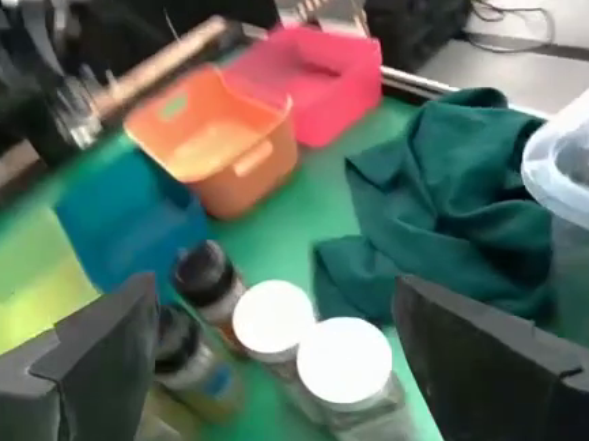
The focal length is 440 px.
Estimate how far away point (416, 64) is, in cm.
209.4
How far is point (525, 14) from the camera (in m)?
1.971
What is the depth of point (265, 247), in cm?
43.7
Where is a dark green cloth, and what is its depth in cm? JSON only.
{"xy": [453, 221], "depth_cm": 31.1}
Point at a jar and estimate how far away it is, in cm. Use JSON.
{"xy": [350, 381], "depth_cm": 20.8}
